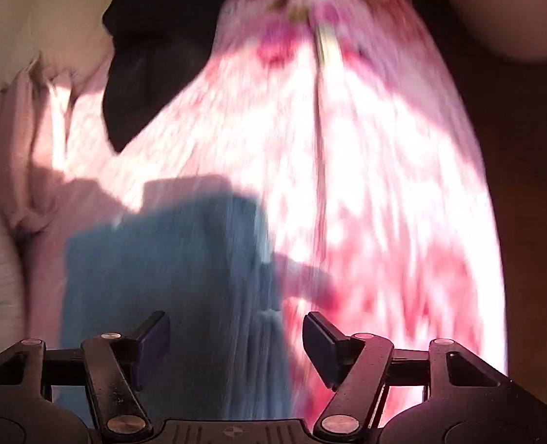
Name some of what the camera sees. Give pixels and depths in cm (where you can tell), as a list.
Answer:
- folded blue garment (161,265)
- black garment (170,16): 35.4 cm
- pink flowered blanket (380,197): 22.7 cm

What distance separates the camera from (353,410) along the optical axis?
0.064 meters

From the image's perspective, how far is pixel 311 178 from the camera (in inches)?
9.15

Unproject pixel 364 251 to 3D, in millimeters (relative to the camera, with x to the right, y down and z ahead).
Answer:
(52, 16, 202)

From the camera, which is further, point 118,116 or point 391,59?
point 118,116

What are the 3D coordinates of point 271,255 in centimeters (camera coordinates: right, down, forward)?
(-0.1, 2.0, 22.1)

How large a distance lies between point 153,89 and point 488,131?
1.900 feet

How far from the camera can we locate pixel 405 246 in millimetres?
233

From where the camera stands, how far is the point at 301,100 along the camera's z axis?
259 mm

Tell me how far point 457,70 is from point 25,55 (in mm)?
1063

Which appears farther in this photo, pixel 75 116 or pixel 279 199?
pixel 75 116

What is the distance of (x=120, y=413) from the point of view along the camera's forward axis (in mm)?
58

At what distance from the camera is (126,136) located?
0.479m

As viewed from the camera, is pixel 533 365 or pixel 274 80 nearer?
pixel 274 80

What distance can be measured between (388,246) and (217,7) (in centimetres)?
32.8

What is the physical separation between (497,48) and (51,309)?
0.987m

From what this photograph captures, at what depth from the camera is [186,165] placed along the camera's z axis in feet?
1.126

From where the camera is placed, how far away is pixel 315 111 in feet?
0.817
